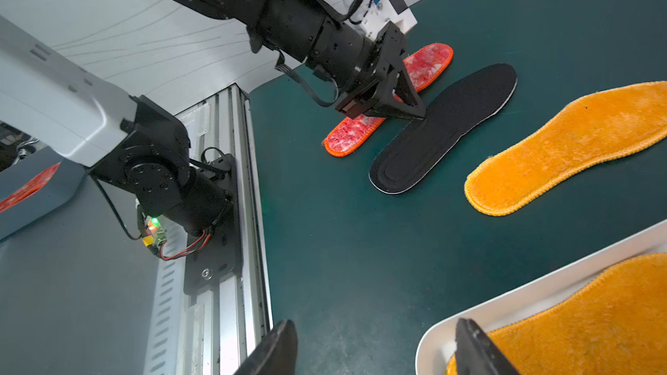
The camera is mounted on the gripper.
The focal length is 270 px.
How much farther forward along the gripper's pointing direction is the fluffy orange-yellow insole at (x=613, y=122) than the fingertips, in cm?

Around 22.0cm to go.

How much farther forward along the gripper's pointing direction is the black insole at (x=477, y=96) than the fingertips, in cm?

Around 31.0cm to go.

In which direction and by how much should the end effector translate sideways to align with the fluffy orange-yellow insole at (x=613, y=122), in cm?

Roughly 25.5cm to the right for the fluffy orange-yellow insole at (x=613, y=122).

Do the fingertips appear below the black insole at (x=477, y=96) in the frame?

Yes.

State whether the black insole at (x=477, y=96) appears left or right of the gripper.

Right, judging by the image.

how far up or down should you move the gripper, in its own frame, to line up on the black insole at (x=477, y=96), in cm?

In the end effector's frame, the vertical correction needed to align with the black insole at (x=477, y=96) is 3.3cm up.

